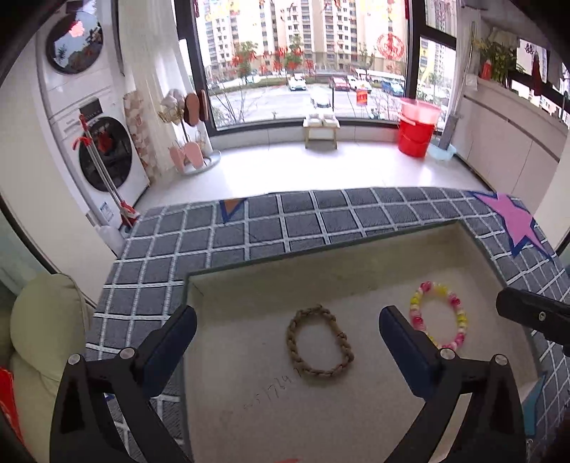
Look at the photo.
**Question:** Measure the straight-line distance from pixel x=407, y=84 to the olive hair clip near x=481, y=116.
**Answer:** not found

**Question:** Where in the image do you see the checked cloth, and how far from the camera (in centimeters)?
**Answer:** x=249, y=228, 25.2 centimetres

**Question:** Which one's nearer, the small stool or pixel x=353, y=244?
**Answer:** pixel x=353, y=244

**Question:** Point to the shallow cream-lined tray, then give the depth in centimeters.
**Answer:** x=249, y=285, 18.3 centimetres

